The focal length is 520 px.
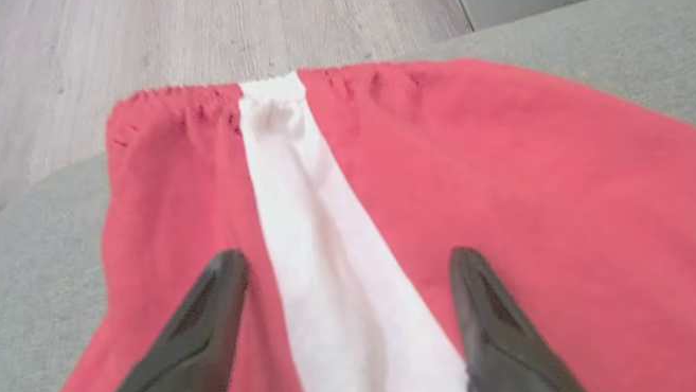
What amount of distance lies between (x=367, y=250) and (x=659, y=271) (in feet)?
0.206

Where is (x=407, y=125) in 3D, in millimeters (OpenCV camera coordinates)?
(16, -19, 142)

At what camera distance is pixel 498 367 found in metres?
0.081

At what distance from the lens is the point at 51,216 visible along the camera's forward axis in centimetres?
30.0

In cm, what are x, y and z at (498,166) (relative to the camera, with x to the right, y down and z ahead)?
(3.9, -0.7, 13.5)

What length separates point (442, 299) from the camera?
0.365 ft

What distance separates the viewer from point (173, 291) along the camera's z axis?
0.126 metres

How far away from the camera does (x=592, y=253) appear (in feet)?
0.373

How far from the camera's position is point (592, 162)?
12.9 centimetres

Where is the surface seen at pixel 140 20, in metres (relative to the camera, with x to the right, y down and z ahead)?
(-0.408, -0.345, 1.031)

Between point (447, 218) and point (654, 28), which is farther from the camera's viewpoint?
point (654, 28)

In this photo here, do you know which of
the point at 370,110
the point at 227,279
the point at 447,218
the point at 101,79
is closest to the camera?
the point at 227,279

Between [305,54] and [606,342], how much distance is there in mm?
837

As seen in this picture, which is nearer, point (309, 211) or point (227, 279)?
point (227, 279)

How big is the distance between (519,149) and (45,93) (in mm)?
1058

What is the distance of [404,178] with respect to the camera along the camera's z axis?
130mm

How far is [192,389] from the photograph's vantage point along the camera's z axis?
7.5 cm

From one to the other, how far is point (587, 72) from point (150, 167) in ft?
0.714

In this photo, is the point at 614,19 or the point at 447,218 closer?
the point at 447,218

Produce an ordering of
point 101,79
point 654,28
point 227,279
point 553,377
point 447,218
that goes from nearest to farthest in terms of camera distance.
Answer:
point 553,377, point 227,279, point 447,218, point 654,28, point 101,79

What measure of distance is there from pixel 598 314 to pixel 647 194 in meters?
0.034

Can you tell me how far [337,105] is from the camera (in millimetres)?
150

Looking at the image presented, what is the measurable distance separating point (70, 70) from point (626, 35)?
3.294ft
